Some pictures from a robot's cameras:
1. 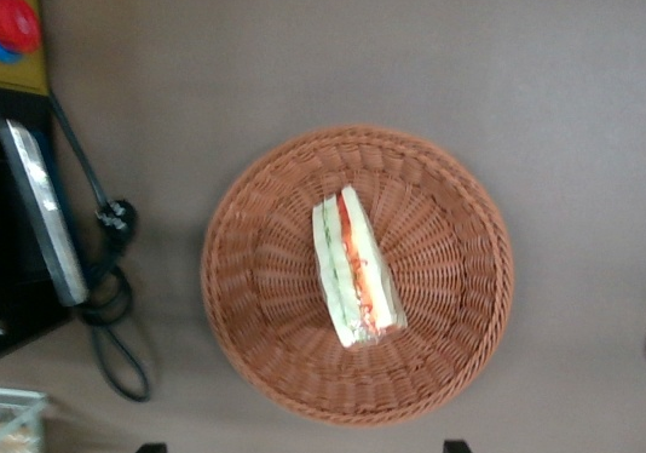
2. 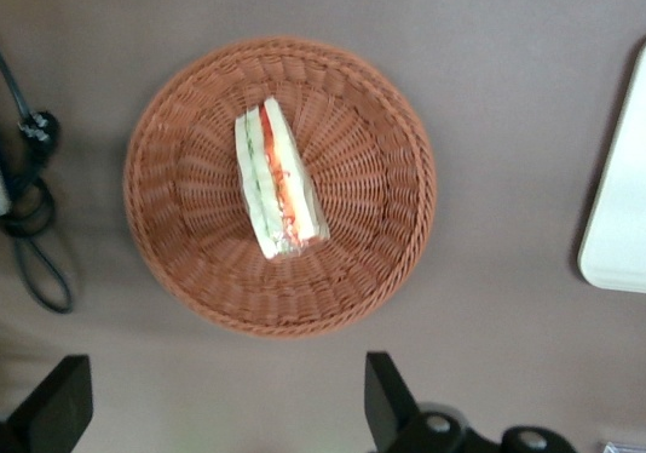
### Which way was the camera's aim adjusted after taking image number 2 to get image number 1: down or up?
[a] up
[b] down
[a] up

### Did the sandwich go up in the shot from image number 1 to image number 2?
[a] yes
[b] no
[a] yes

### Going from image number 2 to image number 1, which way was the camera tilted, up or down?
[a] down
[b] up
[b] up

